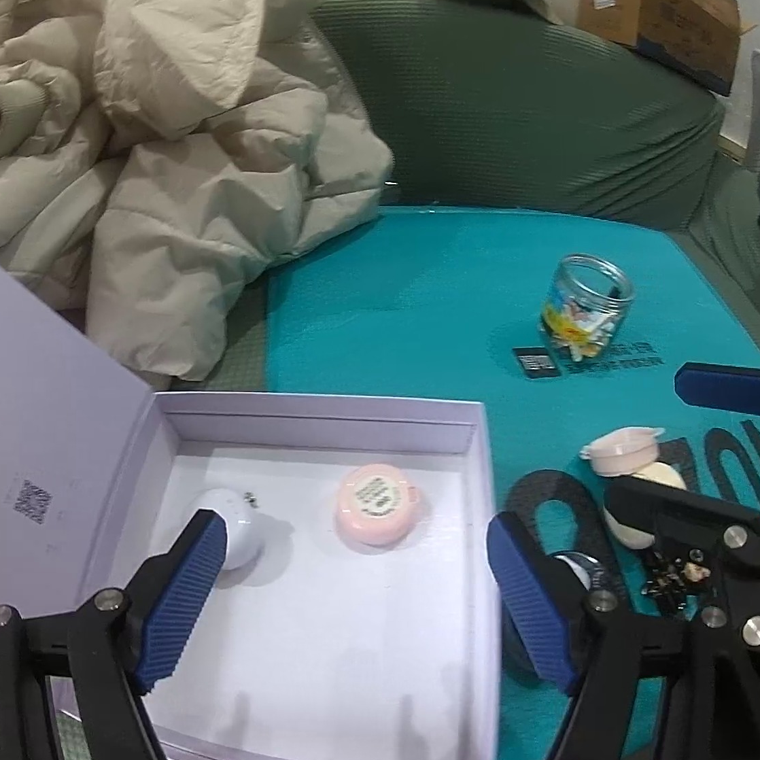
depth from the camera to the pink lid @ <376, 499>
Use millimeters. 246 millimeters
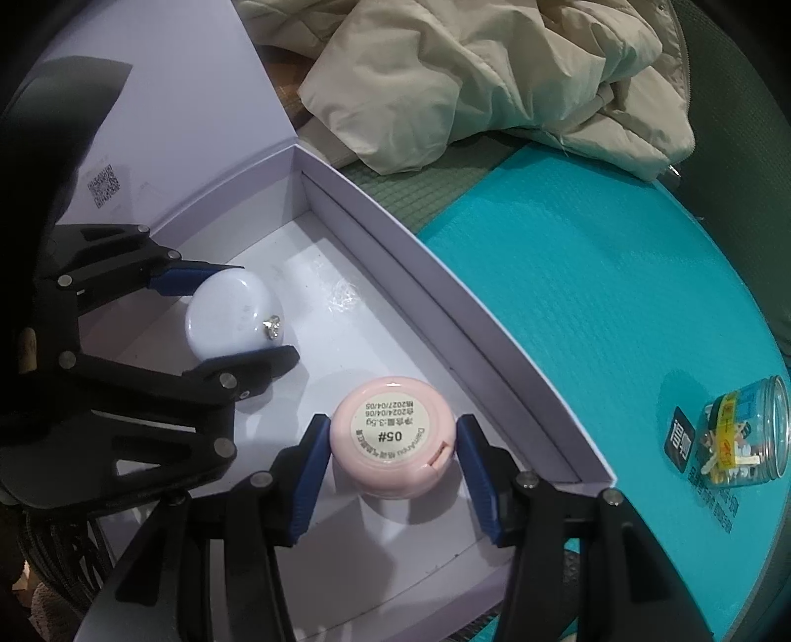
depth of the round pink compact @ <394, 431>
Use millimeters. 98 millimeters
